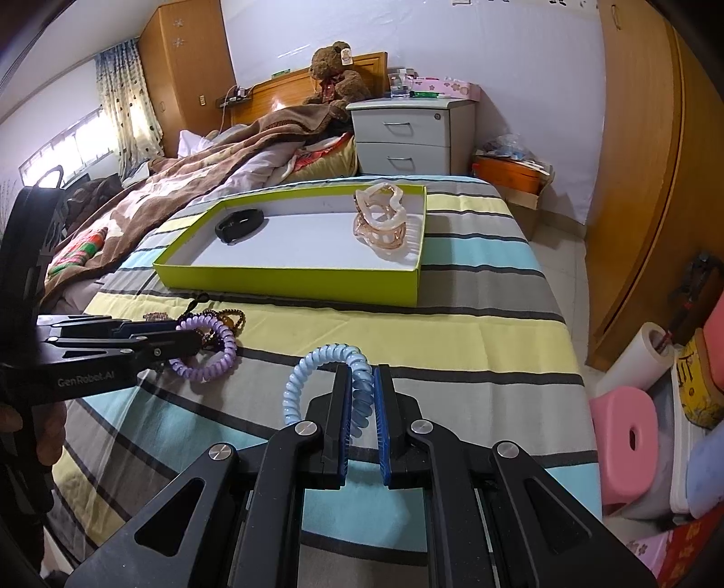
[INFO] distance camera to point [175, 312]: 22.9 centimeters
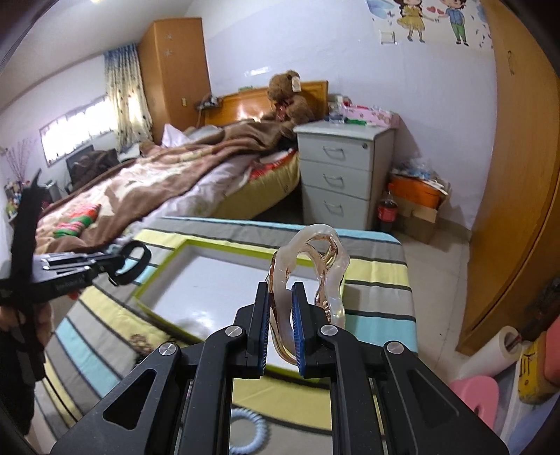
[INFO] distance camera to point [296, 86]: 99.6 centimeters
